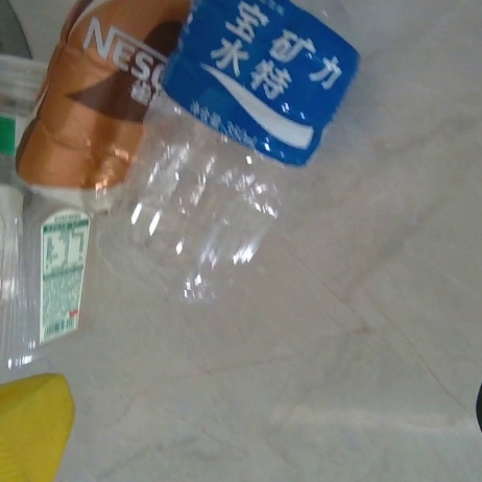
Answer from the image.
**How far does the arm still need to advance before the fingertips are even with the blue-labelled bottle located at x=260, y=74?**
Estimated 0.073 metres.

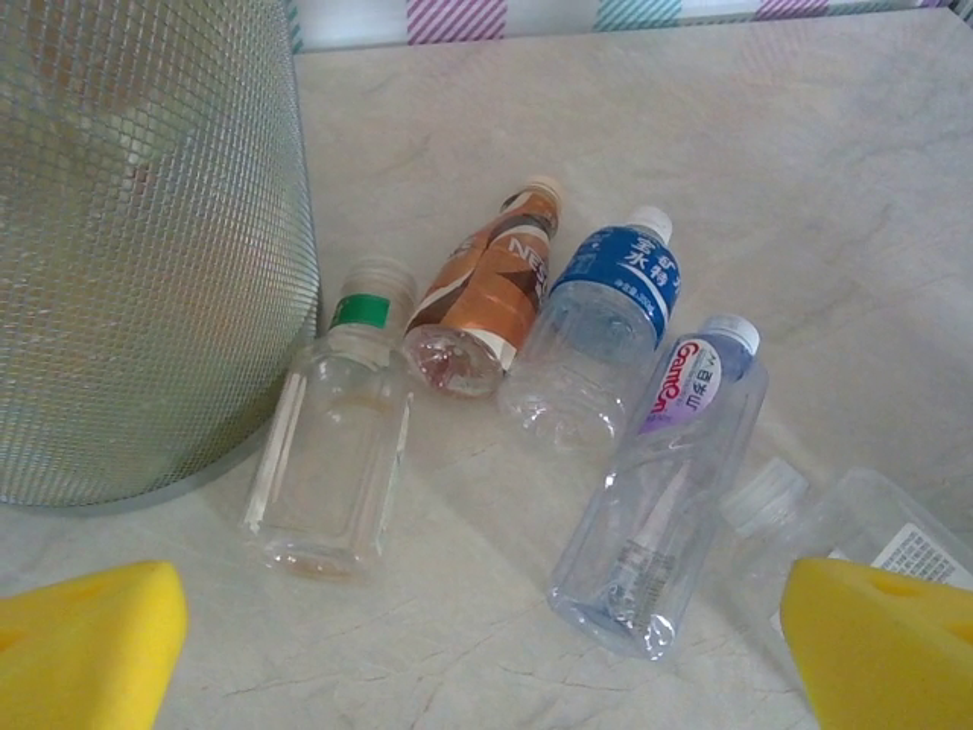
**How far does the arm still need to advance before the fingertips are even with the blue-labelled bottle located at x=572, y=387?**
Estimated 0.180 metres.

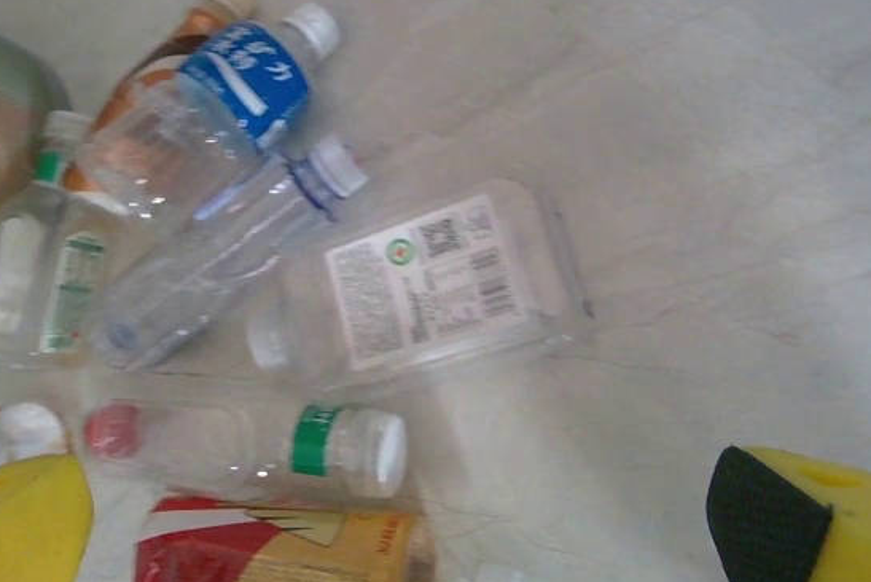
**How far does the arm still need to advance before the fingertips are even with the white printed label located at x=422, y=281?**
Estimated 0.182 metres.

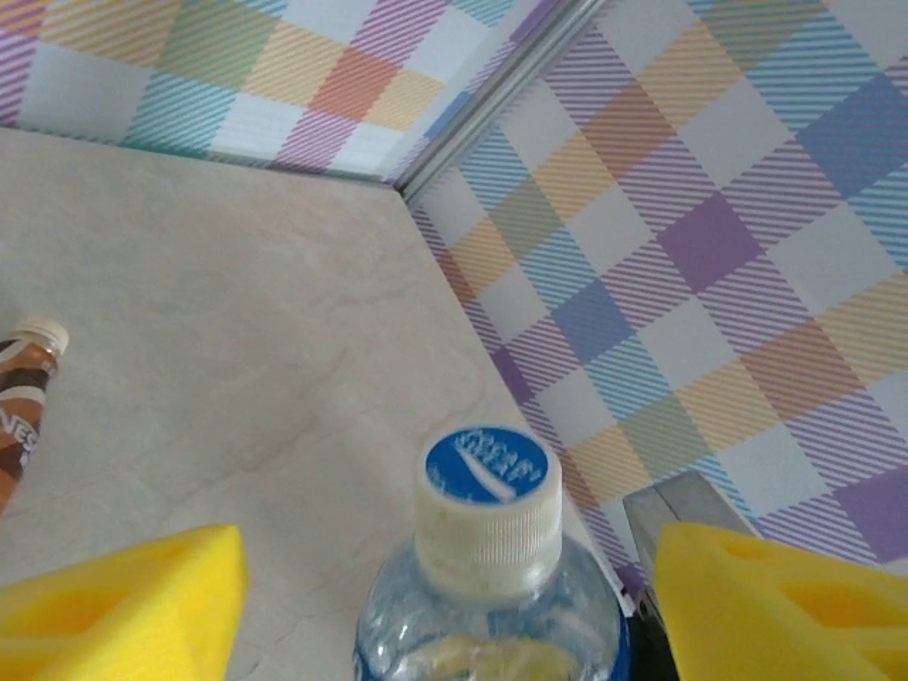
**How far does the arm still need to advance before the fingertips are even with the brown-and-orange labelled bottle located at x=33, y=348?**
Estimated 0.243 metres.

